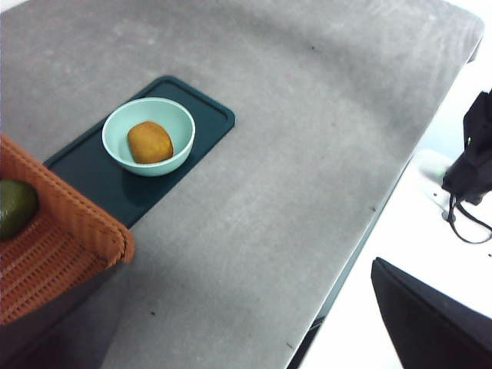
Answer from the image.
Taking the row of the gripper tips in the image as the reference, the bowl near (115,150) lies above it.
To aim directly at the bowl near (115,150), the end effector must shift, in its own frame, down.
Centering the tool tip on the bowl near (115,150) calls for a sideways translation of 18.9 cm left.
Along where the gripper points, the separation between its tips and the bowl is 36.5 cm.
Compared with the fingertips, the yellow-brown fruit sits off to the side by 13.8 cm left.
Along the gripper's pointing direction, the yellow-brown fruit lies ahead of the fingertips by 35.7 cm.
